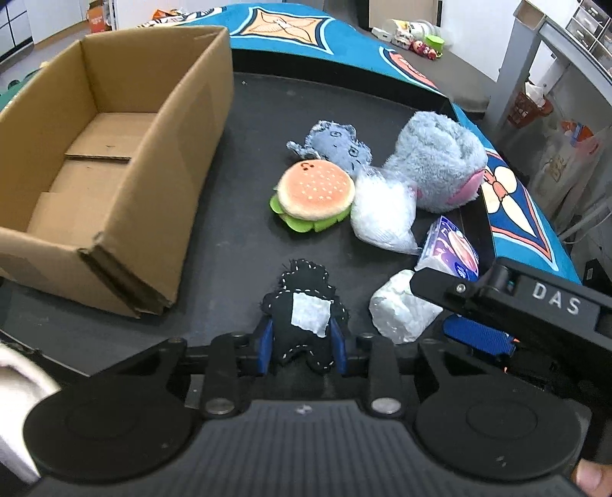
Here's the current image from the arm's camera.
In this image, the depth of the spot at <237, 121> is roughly 9.6 inches.
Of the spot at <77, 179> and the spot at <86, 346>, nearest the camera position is the spot at <86, 346>.
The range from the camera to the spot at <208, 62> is 5.5 inches.
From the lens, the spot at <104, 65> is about 6.6 inches away.
